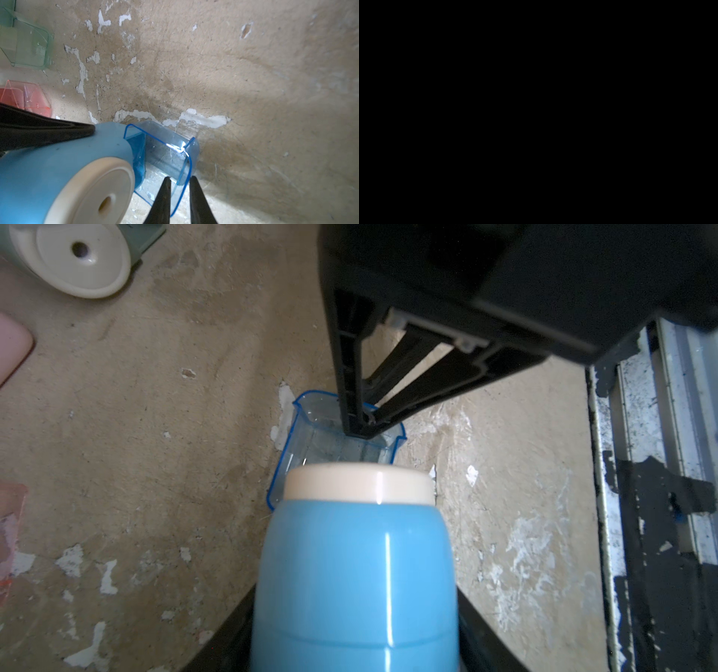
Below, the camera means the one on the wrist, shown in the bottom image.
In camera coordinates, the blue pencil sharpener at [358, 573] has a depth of 53mm.
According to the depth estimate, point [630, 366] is 163mm from the camera.
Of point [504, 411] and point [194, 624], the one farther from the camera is point [504, 411].
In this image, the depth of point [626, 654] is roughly 126mm.
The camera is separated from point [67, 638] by 124mm.
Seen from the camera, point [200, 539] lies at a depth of 135mm.
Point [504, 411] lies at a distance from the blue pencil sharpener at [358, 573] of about 144mm.
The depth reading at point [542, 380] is 160mm.
